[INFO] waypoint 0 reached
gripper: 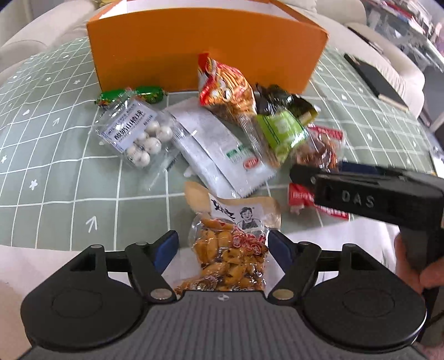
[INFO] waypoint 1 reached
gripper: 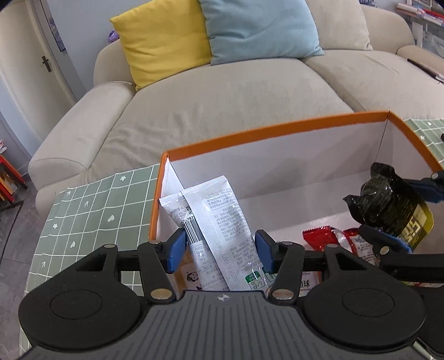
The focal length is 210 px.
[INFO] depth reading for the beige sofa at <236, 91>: 500 mm
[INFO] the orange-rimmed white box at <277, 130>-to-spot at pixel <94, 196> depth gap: 170 mm
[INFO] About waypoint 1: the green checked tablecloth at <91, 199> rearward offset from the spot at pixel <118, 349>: 336 mm
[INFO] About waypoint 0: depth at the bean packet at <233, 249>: 128 mm
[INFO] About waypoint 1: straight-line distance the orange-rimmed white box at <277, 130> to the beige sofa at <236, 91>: 349 mm
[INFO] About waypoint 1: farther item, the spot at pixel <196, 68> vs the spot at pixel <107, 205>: the spot at pixel <196, 68>
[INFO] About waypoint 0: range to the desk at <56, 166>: 171 mm
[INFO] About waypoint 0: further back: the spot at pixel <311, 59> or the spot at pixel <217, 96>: the spot at pixel <311, 59>
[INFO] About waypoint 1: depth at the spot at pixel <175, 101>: 544 mm
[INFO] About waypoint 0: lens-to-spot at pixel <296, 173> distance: 153 mm
